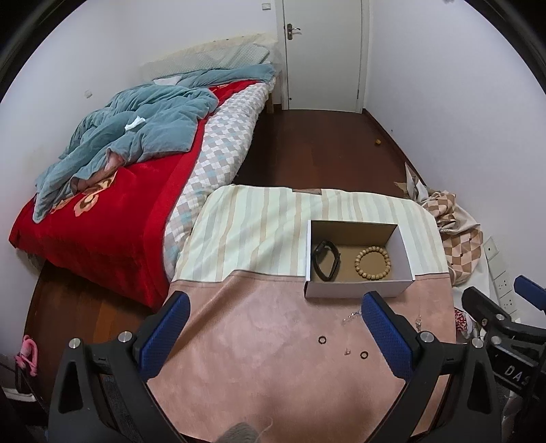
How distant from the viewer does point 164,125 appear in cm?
59.7

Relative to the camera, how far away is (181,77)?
5.030 feet

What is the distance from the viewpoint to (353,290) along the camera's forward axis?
0.30m

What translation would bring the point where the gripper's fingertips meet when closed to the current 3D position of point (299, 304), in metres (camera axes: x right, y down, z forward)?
(0.043, 0.089, 0.208)

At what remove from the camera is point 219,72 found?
4.667 ft

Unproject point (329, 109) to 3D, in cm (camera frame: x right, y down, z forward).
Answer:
(62.8, -138.8, 203.2)

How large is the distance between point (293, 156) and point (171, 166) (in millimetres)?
1044

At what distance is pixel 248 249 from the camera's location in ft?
1.33

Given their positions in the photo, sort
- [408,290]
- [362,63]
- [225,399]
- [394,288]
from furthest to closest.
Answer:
1. [362,63]
2. [408,290]
3. [394,288]
4. [225,399]

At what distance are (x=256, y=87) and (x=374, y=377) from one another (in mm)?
1598

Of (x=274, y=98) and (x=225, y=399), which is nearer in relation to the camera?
(x=225, y=399)

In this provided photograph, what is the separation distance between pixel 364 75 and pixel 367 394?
2516 millimetres

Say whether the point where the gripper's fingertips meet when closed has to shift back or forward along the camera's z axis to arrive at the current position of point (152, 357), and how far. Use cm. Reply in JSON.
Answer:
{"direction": "back", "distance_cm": 6.9}

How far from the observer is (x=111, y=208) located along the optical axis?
1.443ft

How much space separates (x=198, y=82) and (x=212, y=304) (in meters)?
1.90

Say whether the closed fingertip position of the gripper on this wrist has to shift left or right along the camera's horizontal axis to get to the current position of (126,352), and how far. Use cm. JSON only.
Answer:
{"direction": "left", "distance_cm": 5.5}

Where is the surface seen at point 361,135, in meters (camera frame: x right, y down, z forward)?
(0.787, -0.867, 1.637)

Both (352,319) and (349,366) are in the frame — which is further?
(352,319)

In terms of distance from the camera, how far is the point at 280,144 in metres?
1.54

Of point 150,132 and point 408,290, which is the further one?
point 150,132

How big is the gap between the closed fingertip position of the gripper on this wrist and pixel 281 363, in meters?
0.22

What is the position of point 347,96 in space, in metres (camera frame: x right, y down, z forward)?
(0.807, -1.492, 1.876)

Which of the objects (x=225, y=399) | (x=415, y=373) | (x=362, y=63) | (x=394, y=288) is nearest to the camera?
(x=415, y=373)

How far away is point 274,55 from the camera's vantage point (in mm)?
1479

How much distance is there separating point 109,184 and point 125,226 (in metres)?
0.32

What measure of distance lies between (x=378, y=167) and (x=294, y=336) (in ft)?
4.56

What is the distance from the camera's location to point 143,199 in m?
0.45
